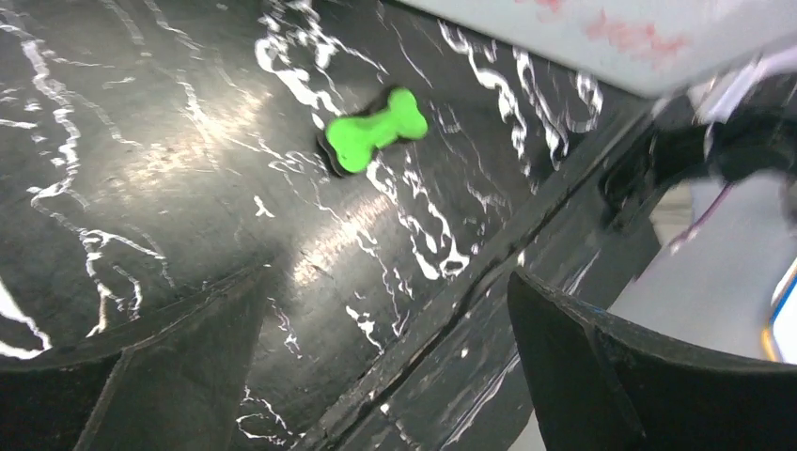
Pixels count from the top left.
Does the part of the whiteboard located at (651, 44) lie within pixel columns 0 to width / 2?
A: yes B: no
B

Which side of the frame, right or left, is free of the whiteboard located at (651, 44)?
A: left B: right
A

